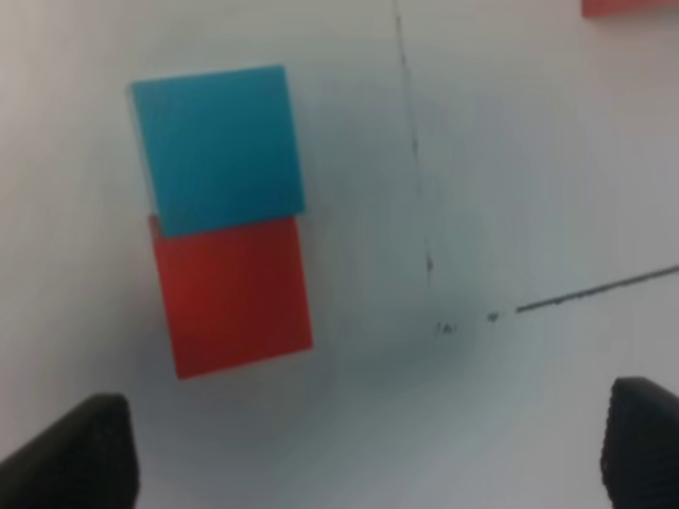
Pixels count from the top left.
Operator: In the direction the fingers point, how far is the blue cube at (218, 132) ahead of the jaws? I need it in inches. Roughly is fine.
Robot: Approximately 3 inches.
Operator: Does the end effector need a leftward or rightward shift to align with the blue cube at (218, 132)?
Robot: Left.
